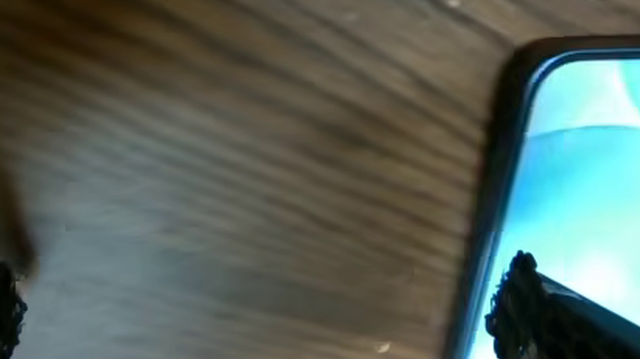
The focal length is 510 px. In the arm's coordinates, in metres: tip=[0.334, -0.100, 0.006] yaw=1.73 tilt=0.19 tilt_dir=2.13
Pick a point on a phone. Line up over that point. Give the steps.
Phone: at (623, 176)
Spot straight below the gripper: (250, 246)
Gap right in the picture ≈ 0.079 m
Gap up in the picture ≈ 0.016 m
Picture right, in the arm's axes = (cos(yaw), sin(yaw)) = (cos(1.73), sin(1.73)) = (-0.159, 0.987)
Picture up, in the arm's axes = (-sin(yaw), cos(yaw)) = (-0.987, -0.159)
Move = gap right · picture right + gap up · picture up = 0.079 · (-0.159, 0.987) + 0.016 · (-0.987, -0.159) = (-0.028, 0.075) m
New position = tip + move = (0.334, -0.100) + (-0.028, 0.075) = (0.306, -0.025) m
Distance to move = √((-0.028)² + 0.075²) = 0.080 m
Already lined up (within 0.02 m)? 0.080 ≥ 0.02, so no
